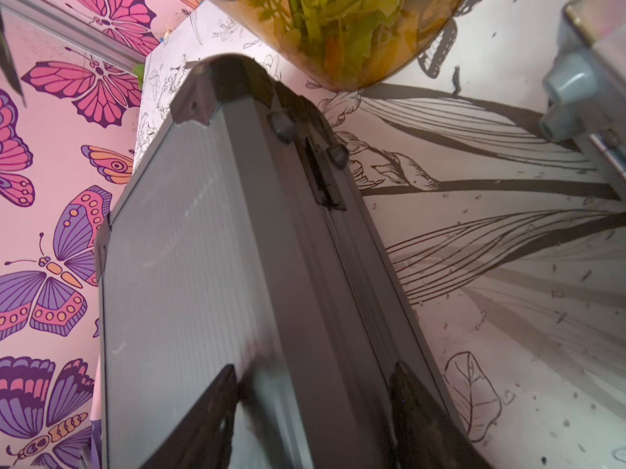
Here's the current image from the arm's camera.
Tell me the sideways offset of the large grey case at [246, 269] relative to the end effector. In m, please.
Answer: 0.025 m left
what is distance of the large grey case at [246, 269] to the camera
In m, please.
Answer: 0.095 m
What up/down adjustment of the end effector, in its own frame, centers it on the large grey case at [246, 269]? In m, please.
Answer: 0.033 m up
